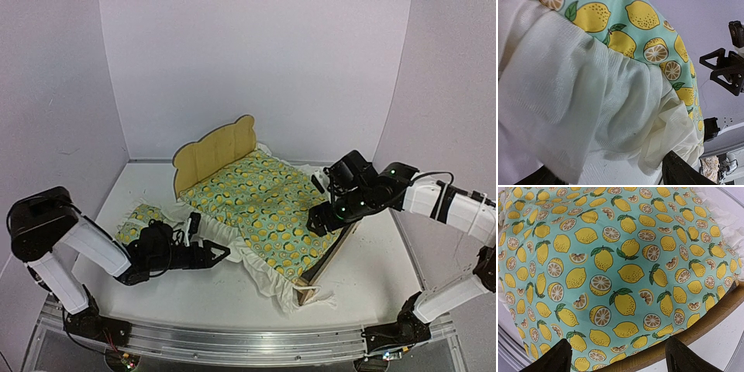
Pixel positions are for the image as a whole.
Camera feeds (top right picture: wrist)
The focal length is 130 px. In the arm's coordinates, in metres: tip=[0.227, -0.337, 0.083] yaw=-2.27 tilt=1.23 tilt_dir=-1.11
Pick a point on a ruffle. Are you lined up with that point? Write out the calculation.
Ruffle: at (575, 96)
Spot straight below the gripper: (608, 158)
Error right in the image ≈ -0.049 m
Error up in the image ≈ 0.028 m
Image right, in the arm's axes = (cos(yaw), sin(yaw)) = (cos(-2.27), sin(-2.27)) = (-0.644, -0.765)
Image up, in the arm's axes = (-sin(yaw), cos(yaw)) = (0.765, -0.644)
Move = error right · image right + error up · image up = -0.049 · (-0.644, -0.765) + 0.028 · (0.765, -0.644) = (0.053, 0.019) m
Goal = tip + move = (0.227, -0.337) + (0.053, 0.019) = (0.280, -0.318) m
Length of the move = √(0.053² + 0.019²) = 0.056 m
Lined up (within 0.02 m)? 0.056 ≥ 0.02, so no
